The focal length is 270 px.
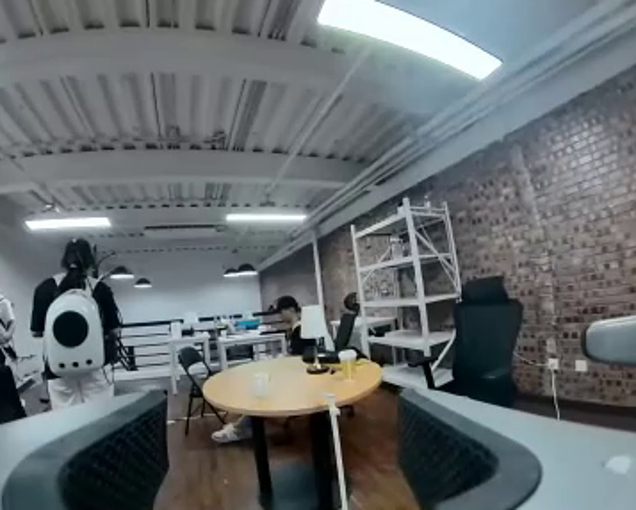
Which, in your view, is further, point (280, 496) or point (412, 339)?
point (412, 339)

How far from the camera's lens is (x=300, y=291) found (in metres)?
5.91

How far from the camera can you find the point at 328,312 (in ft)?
16.75

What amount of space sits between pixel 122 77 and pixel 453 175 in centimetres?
311.6

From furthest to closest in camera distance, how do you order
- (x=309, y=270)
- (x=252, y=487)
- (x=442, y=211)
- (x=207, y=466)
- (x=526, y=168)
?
(x=309, y=270) > (x=442, y=211) > (x=526, y=168) > (x=207, y=466) > (x=252, y=487)

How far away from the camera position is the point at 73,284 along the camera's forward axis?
1090 mm

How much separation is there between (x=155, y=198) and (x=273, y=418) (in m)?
3.62

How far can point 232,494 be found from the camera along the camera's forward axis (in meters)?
1.17

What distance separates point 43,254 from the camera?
3589mm

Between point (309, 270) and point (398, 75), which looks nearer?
point (398, 75)

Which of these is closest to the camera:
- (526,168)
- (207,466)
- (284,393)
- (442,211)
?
(284,393)

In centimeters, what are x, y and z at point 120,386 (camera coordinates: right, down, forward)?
(-300.2, 201.8, 319.7)

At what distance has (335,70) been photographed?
1734 millimetres

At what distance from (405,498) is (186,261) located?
495.1cm

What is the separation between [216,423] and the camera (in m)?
2.15

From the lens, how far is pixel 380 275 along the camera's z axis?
12.321ft

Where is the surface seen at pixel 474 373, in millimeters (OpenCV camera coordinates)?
(1013, 737, 1521)

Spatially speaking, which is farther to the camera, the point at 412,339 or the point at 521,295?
the point at 412,339

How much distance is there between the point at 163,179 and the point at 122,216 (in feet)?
6.91

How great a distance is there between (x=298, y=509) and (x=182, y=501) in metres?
0.67

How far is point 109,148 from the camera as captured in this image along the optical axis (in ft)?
7.53

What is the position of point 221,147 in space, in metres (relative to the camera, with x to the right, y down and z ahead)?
(-1.061, -1.233, 2.803)

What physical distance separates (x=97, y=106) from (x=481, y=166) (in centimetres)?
350.1
